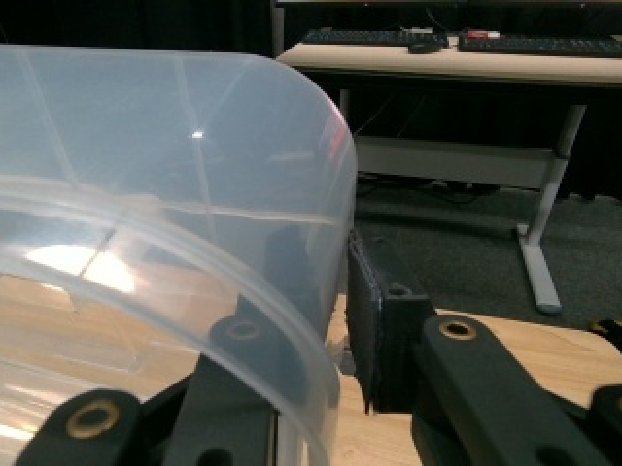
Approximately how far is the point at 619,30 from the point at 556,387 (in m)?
1.56

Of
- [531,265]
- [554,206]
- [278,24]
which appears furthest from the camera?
[554,206]

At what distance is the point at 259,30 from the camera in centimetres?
176.8

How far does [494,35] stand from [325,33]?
51.2 cm

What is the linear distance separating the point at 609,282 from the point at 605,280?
0.49 inches

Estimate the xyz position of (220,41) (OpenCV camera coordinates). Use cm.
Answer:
(-38.9, -82.2, 178.9)

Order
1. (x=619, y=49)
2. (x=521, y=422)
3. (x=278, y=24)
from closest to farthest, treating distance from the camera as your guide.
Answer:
(x=521, y=422), (x=619, y=49), (x=278, y=24)

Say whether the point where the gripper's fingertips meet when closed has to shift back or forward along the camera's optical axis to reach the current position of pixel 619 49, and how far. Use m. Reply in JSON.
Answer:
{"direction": "forward", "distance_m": 1.025}

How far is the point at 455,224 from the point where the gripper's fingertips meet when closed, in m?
1.82

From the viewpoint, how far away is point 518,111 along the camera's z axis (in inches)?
69.62

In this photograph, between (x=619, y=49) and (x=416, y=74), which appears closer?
(x=416, y=74)

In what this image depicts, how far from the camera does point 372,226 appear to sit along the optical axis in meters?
1.82

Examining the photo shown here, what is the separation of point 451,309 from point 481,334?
143.2 centimetres

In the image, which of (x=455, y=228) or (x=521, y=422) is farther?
(x=455, y=228)

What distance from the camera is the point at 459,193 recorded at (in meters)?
2.06

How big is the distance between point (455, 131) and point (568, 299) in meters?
0.81

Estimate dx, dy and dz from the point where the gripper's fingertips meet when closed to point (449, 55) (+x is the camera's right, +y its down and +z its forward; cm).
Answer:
(36.3, -47.8, 102.1)

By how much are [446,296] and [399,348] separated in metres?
1.47

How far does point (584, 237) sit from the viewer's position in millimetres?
1747

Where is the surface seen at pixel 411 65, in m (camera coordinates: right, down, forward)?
(0.245, -0.415, 1.052)

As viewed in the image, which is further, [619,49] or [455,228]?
[455,228]

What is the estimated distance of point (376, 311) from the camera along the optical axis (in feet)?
0.25

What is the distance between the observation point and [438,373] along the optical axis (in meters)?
0.06

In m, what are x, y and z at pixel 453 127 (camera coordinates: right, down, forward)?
(0.608, -0.453, 1.833)

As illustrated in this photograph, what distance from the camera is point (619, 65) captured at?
1032 mm

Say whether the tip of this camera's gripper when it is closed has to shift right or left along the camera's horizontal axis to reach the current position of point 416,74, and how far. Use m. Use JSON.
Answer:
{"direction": "right", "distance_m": 0.245}

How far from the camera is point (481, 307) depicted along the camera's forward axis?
1.42m
